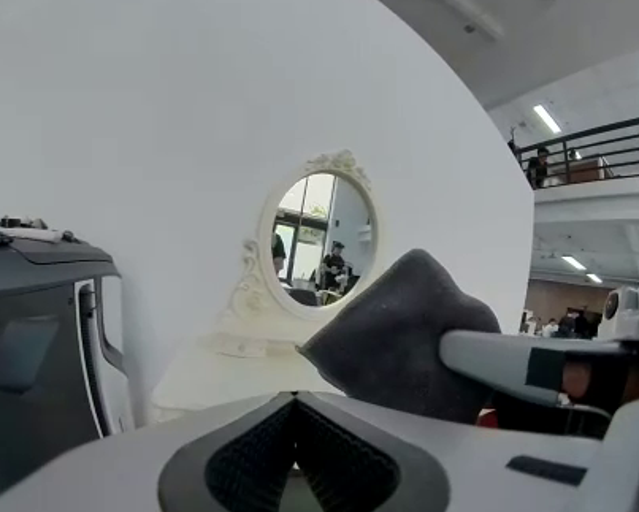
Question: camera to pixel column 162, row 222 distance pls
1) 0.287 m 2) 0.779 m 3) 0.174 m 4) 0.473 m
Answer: 2

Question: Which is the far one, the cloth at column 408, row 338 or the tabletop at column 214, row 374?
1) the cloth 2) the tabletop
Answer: 2

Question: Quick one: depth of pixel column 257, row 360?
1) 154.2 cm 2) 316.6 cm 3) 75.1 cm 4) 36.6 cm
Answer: 3

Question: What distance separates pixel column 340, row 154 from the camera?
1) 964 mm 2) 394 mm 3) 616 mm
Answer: 1

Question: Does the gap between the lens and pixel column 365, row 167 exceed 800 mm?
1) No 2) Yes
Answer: 2

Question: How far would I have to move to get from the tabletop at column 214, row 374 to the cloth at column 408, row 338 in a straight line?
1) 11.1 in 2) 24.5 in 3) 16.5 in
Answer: 2

